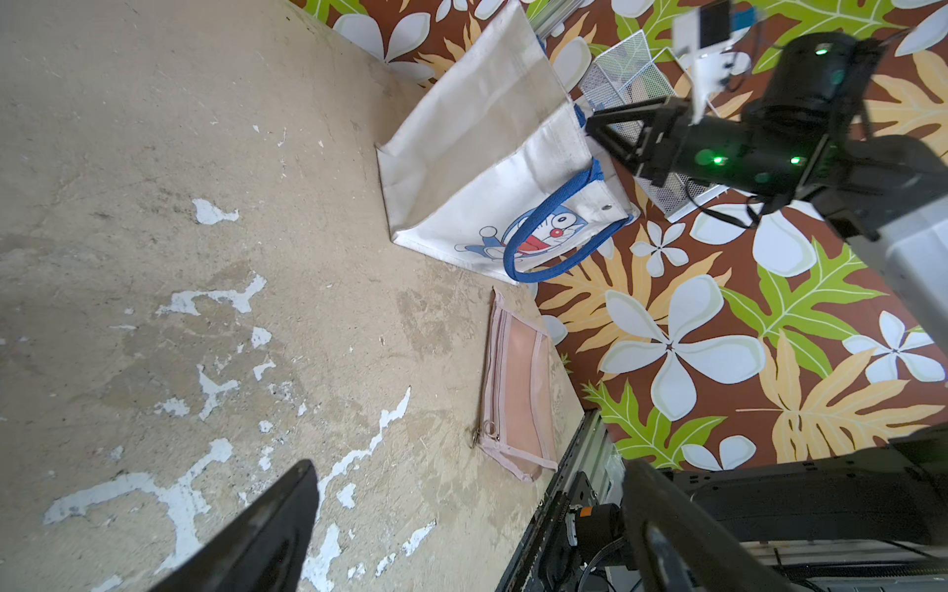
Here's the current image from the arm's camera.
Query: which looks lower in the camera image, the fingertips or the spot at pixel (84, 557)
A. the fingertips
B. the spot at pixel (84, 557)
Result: B
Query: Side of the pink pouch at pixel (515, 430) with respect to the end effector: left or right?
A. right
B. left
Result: A
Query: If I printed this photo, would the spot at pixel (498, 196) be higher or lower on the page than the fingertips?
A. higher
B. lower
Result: A
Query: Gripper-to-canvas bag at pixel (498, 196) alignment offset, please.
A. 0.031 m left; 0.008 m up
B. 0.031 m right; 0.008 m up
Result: B
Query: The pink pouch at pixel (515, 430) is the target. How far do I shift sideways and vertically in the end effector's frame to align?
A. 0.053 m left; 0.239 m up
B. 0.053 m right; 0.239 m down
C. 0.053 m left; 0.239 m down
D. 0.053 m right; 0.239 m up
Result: B
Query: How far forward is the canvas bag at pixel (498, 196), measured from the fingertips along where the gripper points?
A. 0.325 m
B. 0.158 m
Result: A
